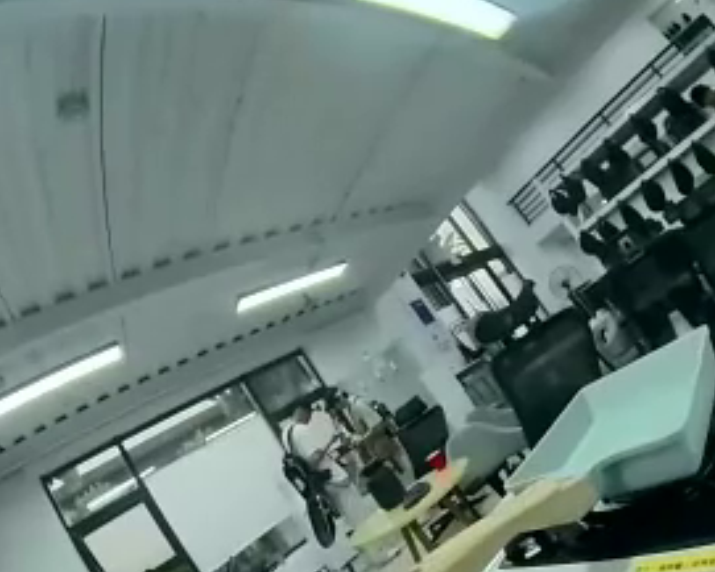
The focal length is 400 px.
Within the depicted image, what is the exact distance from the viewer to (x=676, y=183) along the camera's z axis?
2.230 m

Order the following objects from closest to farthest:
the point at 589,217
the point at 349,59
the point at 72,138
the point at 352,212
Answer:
the point at 72,138 → the point at 349,59 → the point at 589,217 → the point at 352,212

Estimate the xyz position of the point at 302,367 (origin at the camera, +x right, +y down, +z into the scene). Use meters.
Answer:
(-0.672, 0.953, 4.675)

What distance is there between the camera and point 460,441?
6.216 feet

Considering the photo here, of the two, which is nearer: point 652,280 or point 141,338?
point 652,280

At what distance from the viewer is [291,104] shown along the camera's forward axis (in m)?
2.390

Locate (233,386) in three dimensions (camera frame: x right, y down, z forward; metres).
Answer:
(-1.414, 1.077, 4.315)

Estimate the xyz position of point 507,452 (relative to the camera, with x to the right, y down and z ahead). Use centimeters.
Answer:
(75.3, 80.4, 176.2)

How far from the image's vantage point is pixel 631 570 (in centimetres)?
15.8

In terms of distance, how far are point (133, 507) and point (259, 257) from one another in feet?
9.238

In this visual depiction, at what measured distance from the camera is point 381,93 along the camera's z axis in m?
2.714

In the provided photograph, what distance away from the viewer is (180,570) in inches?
124.41

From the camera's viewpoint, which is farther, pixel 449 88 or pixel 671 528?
pixel 449 88

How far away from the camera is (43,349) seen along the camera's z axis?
8.092 feet

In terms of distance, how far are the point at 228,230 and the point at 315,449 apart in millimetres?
1792

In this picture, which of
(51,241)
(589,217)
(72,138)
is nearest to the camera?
(72,138)

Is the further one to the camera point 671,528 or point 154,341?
point 154,341

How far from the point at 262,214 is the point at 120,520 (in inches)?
128.15

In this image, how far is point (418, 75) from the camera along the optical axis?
8.986 feet

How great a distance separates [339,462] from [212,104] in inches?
100.00

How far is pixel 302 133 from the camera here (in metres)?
2.643

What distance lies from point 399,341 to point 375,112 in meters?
2.968

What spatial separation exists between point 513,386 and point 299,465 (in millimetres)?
1996
